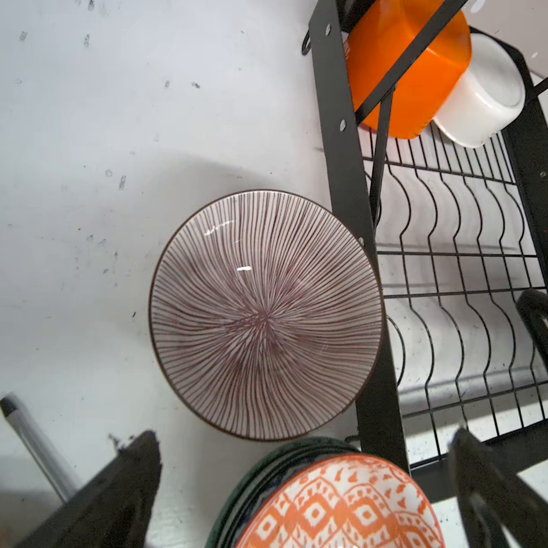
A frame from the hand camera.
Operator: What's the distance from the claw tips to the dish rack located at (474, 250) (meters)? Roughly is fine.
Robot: 0.32 m
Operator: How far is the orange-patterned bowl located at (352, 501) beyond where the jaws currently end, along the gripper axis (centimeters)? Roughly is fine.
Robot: 2 cm
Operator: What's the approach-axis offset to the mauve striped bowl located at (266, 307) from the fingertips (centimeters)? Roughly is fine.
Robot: 10 cm
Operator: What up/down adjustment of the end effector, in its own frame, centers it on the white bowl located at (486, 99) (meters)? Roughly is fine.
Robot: 0.09 m up
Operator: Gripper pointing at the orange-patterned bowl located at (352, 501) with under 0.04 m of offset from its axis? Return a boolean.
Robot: false
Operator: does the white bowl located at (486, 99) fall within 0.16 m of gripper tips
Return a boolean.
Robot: false
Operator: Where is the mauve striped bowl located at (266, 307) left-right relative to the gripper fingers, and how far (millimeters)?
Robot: 21 mm to the left
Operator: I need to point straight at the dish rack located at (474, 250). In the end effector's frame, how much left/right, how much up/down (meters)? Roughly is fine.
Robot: 0.19 m to the right and 0.05 m down
